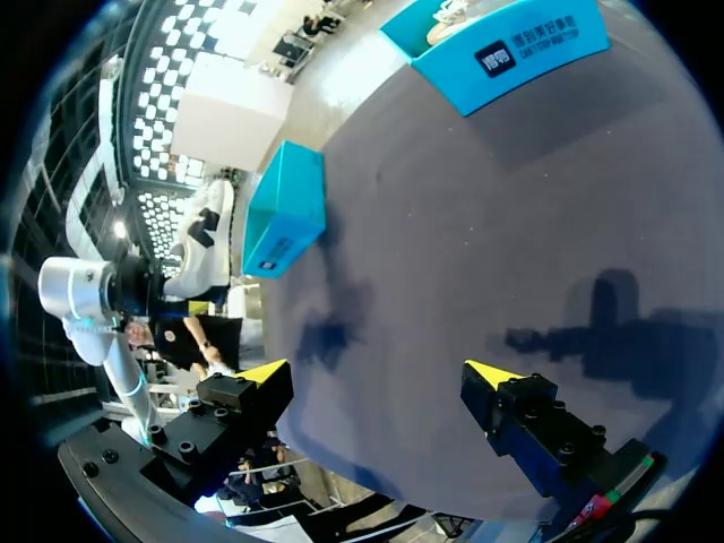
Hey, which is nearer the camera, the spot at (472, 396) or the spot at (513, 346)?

spot at (472, 396)

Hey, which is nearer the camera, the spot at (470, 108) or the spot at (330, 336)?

spot at (470, 108)

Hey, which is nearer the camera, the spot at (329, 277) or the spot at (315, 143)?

spot at (329, 277)

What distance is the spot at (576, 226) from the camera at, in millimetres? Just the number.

198

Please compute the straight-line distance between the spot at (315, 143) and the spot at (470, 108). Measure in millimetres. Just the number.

3119

